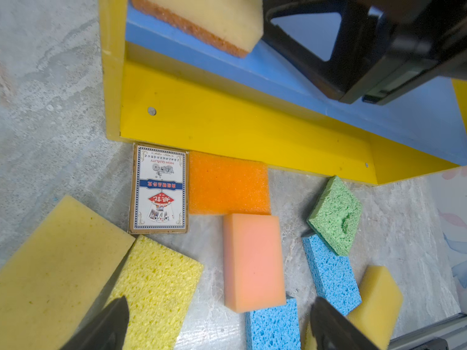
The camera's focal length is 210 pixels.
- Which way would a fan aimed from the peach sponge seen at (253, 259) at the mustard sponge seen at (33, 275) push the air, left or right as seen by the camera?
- Left
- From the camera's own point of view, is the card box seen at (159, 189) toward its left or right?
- Left
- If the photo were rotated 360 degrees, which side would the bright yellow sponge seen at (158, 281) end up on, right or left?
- Left
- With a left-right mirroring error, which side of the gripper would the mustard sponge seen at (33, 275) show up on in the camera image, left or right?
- Right
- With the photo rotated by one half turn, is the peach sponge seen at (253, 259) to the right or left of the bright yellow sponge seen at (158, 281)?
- Left
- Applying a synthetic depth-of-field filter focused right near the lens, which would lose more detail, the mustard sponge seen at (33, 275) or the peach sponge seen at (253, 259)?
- The peach sponge
